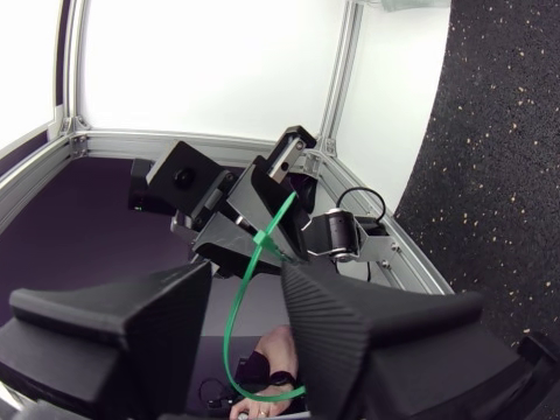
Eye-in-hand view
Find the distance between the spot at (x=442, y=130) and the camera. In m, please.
Somewhere near 0.354 meters.
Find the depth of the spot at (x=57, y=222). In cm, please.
Approximately 141.5 centimeters.
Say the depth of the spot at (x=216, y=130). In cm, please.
70.6 centimeters.
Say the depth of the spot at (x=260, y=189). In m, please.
0.173 meters from the camera.
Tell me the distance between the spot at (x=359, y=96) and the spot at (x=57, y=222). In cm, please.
About 200.4 centimeters apart.
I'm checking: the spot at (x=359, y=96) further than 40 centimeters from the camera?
yes
